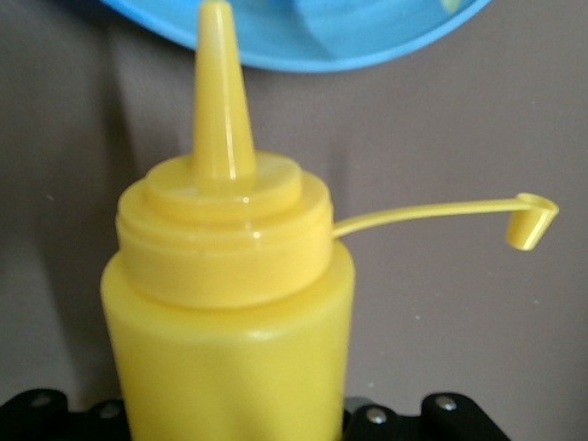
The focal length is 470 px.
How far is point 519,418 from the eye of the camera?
32.4cm

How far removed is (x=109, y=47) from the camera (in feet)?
0.442

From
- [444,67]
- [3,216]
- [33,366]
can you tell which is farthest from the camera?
[444,67]

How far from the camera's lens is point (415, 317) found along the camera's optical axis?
23.8cm

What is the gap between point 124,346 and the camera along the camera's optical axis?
0.257 feet

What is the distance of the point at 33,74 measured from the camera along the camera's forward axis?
12.9cm

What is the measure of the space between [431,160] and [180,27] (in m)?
0.125

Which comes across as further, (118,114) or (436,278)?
(436,278)

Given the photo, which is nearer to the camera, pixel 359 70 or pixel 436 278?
pixel 359 70

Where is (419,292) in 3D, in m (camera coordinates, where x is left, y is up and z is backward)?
(-0.062, -0.036, -0.233)

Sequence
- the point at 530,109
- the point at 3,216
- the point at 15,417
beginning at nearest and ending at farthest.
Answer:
1. the point at 15,417
2. the point at 3,216
3. the point at 530,109

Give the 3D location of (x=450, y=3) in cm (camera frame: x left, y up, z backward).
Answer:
(-3.4, 4.7, -9.9)

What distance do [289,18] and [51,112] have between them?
77mm

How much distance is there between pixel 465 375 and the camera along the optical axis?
0.907 feet

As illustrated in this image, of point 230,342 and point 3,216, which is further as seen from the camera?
point 3,216

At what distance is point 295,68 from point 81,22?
63 millimetres

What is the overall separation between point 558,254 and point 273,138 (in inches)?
7.69

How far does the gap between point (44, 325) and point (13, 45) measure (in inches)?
3.60

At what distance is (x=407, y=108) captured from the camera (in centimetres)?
18.8

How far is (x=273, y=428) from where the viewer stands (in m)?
0.082

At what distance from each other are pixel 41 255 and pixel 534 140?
0.716ft

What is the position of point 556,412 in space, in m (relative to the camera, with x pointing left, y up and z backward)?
(-0.189, -0.138, -0.344)

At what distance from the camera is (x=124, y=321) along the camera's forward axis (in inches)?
2.99
